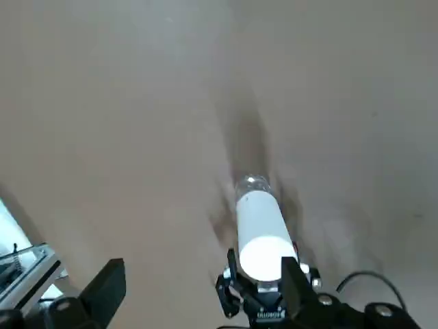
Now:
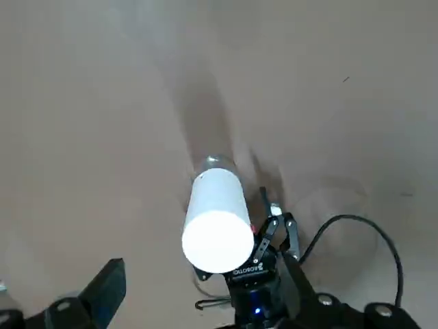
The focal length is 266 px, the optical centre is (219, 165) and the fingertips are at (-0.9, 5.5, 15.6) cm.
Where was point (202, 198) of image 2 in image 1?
[251, 222]
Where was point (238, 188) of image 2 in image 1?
[279, 213]
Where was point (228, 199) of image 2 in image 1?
[273, 225]
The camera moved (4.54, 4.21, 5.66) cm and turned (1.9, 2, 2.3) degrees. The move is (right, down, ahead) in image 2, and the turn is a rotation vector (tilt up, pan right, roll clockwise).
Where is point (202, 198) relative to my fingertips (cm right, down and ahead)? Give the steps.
Match in image 1: (251, 222)
Lens distortion: small
Without the rotation = (251, 222) rotated by (-1.9, -2, -2.3) degrees = (244, 230)
Disparity in x = 244 - 202 = 42 px
Pixels from centre = 244 - 219 = 25 px
Depth = (focal length * move right - pixels from centre * move ahead) / disparity = (266 * 4.54 - 25 * 5.66) / 42 = (1207.64 - 141.5) / 42 = 1066.14 / 42 = 25.4 cm
Right of the camera = (x - centre x) * depth / focal length = (202 - 219) * 25.4 / 266 = -1.6 cm
Down from the camera = (y - centre y) * depth / focal length = (198 - 165) * 25.4 / 266 = 3.2 cm
Offset = (right, down, depth) - fingertips = (-1.6, 3.2, 25.4) - (-0.9, 5.5, 15.6) = (-0.7, -2.3, 9.8) cm
If I closed now, would that point be between the fingertips? no
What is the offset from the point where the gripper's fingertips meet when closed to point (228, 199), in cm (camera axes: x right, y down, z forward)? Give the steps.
Match in image 1: (273, 225)
Lens distortion: small
Without the rotation = (273, 225) rotated by (-1.9, -2, -2.3) degrees = (266, 232)
Disparity in x = 266 - 228 = 38 px
Pixels from centre = 266 - 219 = 47 px
Depth = (focal length * move right - pixels from centre * move ahead) / disparity = (266 * 4.54 - 47 * 5.66) / 38 = (1207.64 - 266.02) / 38 = 941.62 / 38 = 24.8 cm
Right of the camera = (x - centre x) * depth / focal length = (228 - 219) * 24.8 / 266 = 0.8 cm
Down from the camera = (y - centre y) * depth / focal length = (199 - 165) * 24.8 / 266 = 3.2 cm
Offset = (right, down, depth) - fingertips = (0.8, 3.2, 24.8) - (-0.9, 5.5, 15.6) = (1.7, -2.3, 9.2) cm
If I closed now, would that point be between the fingertips? no
